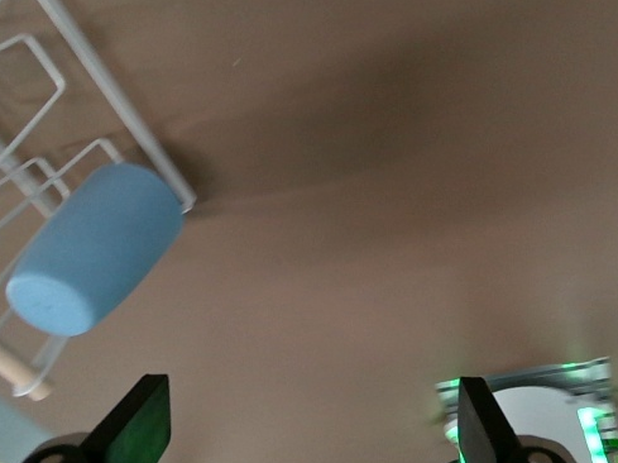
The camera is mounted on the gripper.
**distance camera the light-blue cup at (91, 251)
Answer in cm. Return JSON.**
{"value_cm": 29.7}

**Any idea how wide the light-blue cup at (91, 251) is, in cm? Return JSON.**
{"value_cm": 6.9}

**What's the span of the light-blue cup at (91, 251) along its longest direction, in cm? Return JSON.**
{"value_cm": 12.4}

